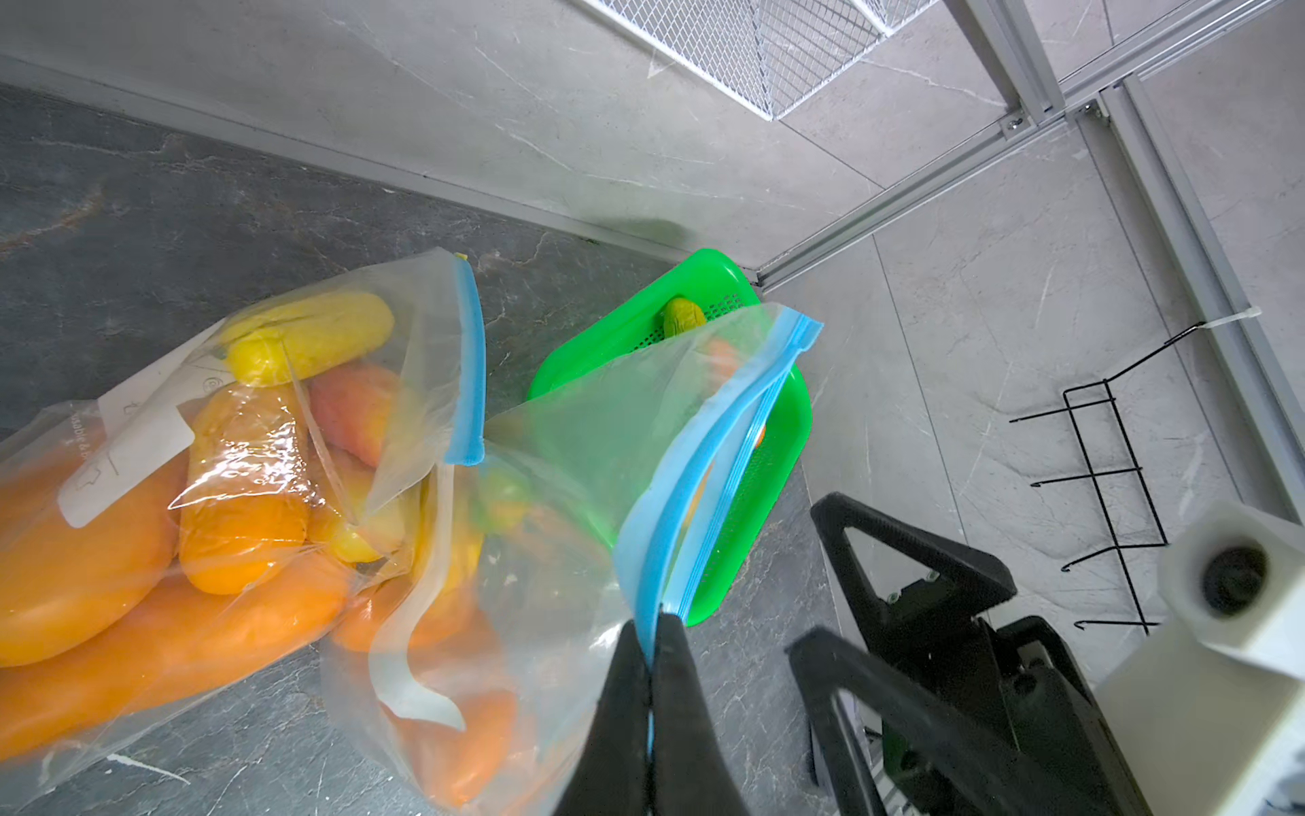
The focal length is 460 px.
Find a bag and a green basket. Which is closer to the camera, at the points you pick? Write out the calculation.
Bag: pixel (211, 502), depth ≈ 22.0 cm
Green basket: pixel (704, 279), depth ≈ 57.2 cm
Depths: 22.0 < 57.2
Closer: bag
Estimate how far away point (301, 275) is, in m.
0.37
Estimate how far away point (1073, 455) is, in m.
0.55
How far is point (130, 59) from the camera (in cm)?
33.0
